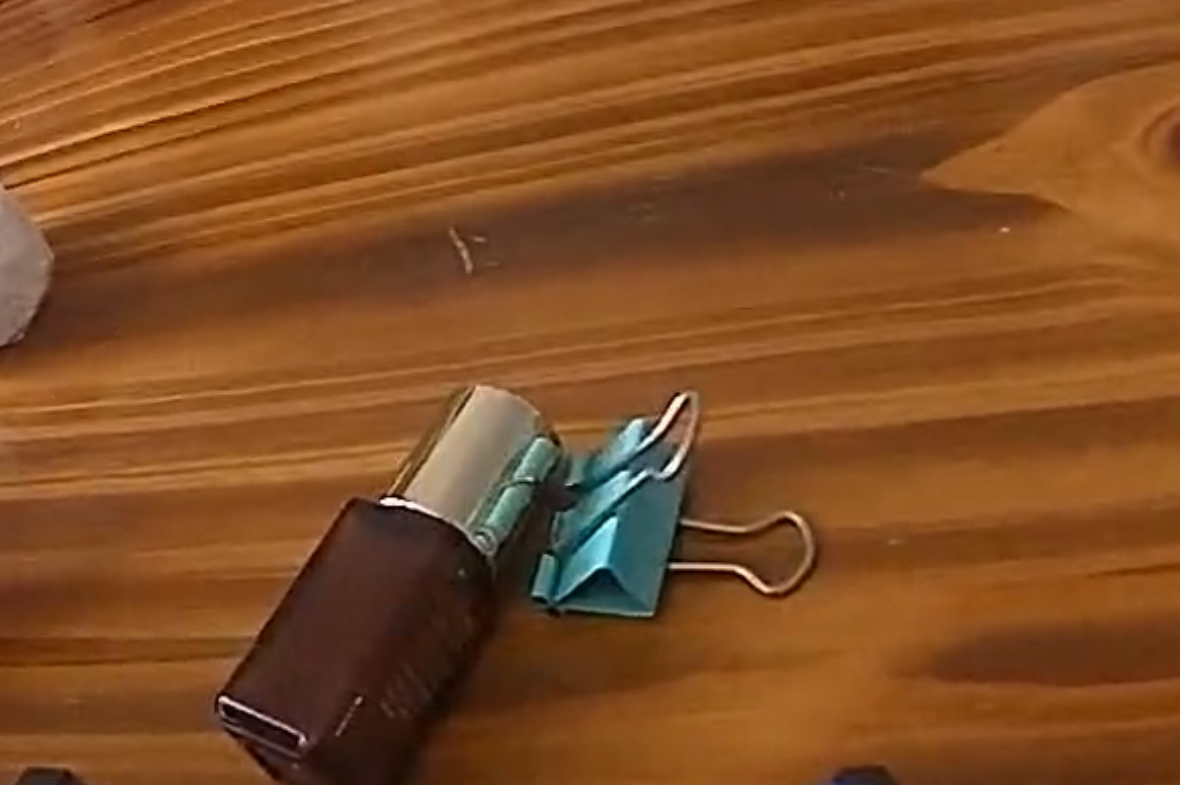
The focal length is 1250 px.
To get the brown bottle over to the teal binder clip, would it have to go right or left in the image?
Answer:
right
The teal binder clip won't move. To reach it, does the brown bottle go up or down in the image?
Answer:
up
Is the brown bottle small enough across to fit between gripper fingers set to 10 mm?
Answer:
nope
